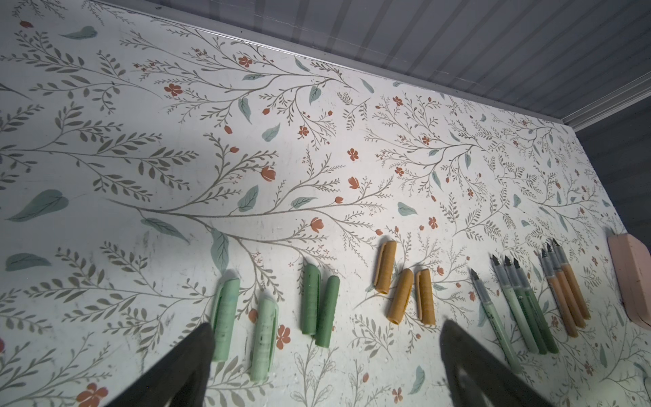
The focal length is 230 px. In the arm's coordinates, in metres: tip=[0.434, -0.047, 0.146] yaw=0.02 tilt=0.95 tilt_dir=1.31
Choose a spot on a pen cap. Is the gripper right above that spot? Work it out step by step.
Pen cap: pixel (224, 307)
Where the gripper would land: (275, 322)
Error right in the image: about -0.043 m
Error up in the image: about 0.012 m
Image right, in the arm's axes = (cos(yaw), sin(yaw)) = (cos(0.02), sin(0.02)) = (1.000, 0.020)
Image up, in the arm's axes = (-sin(yaw), cos(yaw)) = (-0.020, 1.000)
Move = error right * image right + error up * image up = -0.043 * (1.000, 0.020) + 0.012 * (-0.020, 1.000) = (-0.043, 0.011) m
New position = tip + move = (0.434, -0.047) + (-0.043, 0.011) = (0.391, -0.036) m
Length of the move = sqrt((-0.043)^2 + 0.011^2) = 0.044 m
Lined up (within 0.02 m)? 0.044 >= 0.02, so no
